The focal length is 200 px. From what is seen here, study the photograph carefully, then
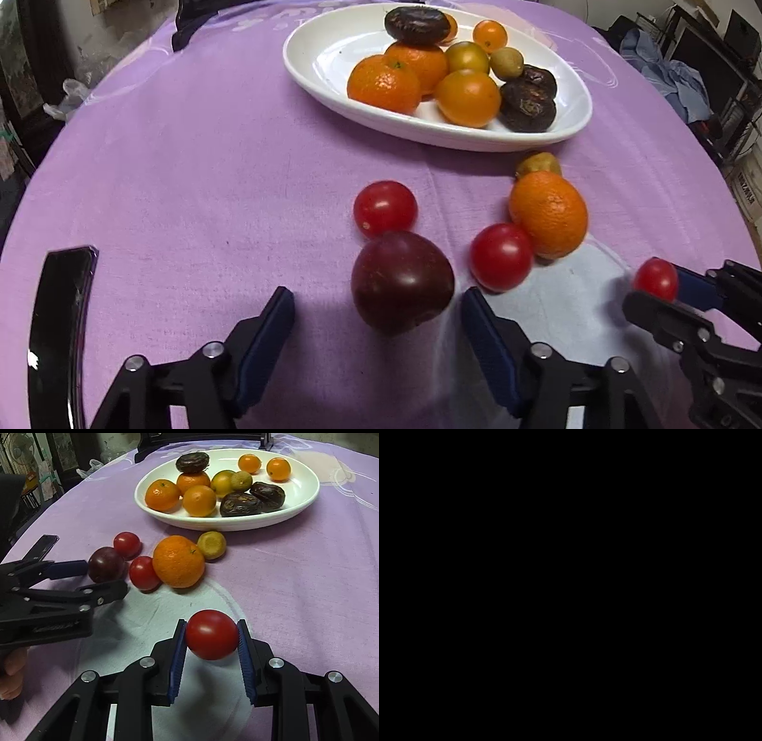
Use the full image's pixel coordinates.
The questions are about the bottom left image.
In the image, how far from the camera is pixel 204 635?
104mm

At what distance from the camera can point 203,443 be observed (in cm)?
43.7

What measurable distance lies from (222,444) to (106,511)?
34.0cm

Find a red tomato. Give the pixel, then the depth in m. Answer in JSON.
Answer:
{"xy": [211, 634], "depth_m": 0.103}

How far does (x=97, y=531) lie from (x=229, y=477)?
7.97 inches

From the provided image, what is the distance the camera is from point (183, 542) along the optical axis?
157mm

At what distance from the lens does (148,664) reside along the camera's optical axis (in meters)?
0.08

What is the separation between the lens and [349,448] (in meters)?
0.56

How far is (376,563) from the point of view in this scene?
0.14 metres

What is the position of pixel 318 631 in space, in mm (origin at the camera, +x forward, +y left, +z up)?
(124, -95, -35)

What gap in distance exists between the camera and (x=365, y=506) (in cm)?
18.1

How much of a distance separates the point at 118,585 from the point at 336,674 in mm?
168

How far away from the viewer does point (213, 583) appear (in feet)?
0.56

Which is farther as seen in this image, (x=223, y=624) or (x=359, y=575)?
(x=359, y=575)

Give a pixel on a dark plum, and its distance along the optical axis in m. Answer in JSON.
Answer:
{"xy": [106, 564], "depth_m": 0.176}

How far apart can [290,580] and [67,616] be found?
17.1cm

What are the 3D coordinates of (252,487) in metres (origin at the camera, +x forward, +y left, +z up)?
(0.193, -0.068, 0.111)

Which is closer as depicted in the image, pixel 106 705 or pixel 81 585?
pixel 106 705

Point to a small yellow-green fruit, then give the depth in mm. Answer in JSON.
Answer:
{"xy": [211, 545], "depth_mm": 172}

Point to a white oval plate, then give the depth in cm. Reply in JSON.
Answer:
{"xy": [305, 504], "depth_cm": 16.0}

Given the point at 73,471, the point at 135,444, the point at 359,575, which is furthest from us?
the point at 73,471
